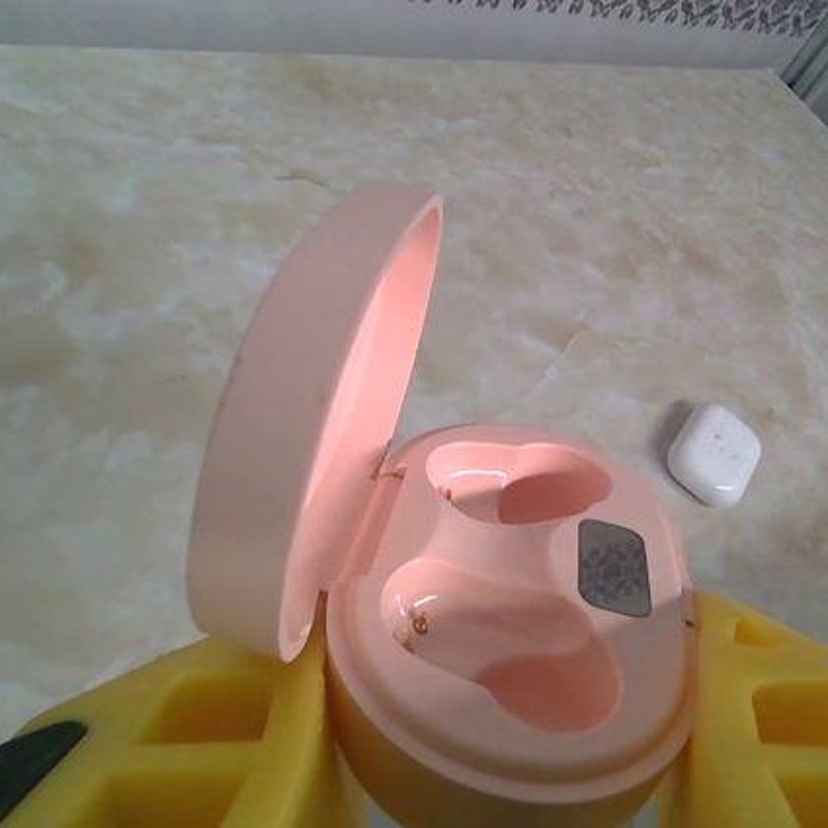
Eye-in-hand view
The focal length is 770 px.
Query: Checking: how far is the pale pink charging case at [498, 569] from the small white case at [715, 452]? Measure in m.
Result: 0.338 meters
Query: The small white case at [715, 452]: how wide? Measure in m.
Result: 0.044 meters
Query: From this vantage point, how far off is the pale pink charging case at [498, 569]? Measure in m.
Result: 0.084 meters
